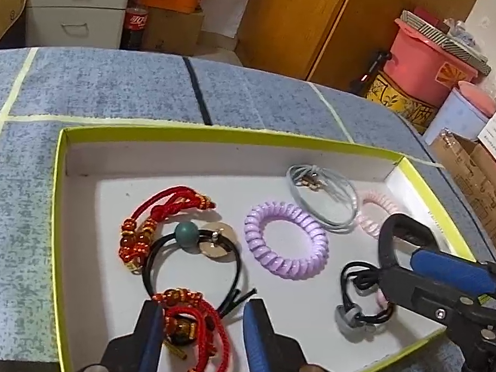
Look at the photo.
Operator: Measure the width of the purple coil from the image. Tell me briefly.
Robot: 5.3 centimeters
